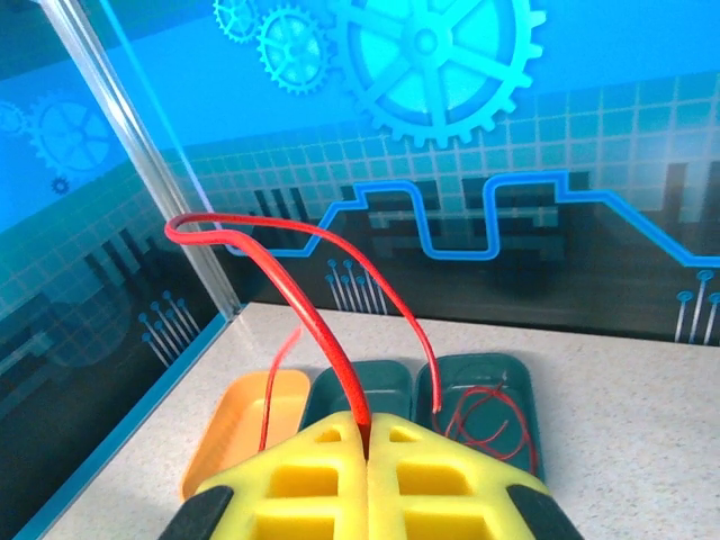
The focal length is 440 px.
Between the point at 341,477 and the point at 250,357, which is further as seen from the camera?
the point at 250,357

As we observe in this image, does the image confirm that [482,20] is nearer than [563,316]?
Yes

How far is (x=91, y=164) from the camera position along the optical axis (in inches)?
31.94

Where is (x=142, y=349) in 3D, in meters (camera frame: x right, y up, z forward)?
(-0.459, -0.156, 0.916)

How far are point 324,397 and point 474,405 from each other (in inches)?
9.47

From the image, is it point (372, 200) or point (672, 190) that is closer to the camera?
point (672, 190)

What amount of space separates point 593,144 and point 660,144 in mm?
75

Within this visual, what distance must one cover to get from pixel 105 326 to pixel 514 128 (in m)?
0.802

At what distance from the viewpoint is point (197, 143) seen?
846 mm

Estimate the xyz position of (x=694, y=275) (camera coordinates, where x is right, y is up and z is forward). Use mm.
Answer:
(467, -1, 612)

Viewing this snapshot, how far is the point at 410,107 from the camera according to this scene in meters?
0.637

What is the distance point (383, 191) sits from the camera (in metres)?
0.742

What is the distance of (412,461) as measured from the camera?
0.071 m

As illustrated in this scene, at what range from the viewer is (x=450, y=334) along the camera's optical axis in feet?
2.683

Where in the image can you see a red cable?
[316, 329]

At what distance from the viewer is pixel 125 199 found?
871mm

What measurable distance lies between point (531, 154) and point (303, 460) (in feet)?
2.035

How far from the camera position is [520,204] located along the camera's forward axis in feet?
2.152
